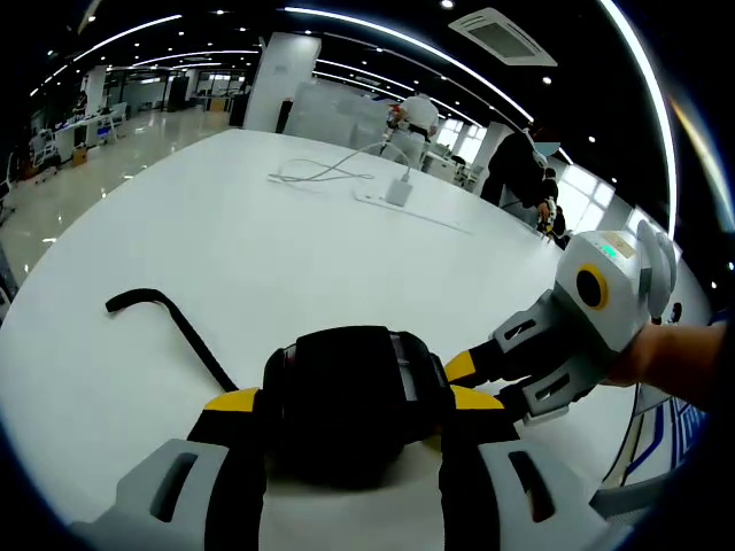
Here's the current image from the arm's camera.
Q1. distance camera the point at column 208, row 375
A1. 5 inches.

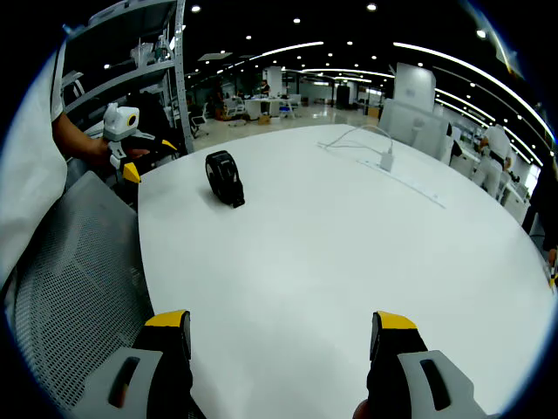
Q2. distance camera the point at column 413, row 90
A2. 91 inches.

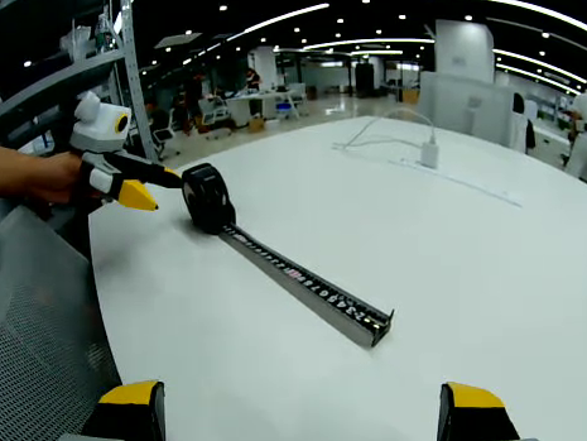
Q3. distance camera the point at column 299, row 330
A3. 8 inches.

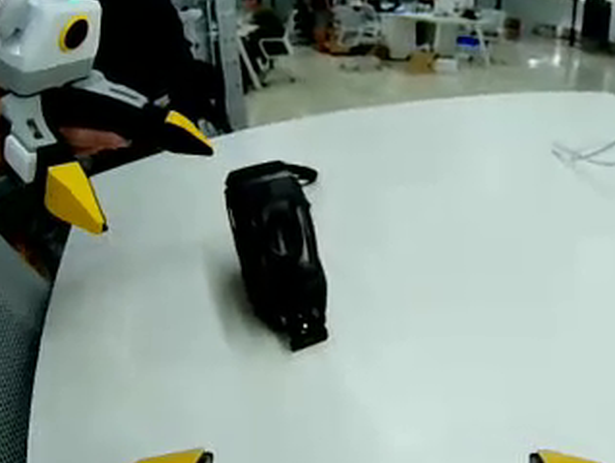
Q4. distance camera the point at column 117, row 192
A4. 19 inches.

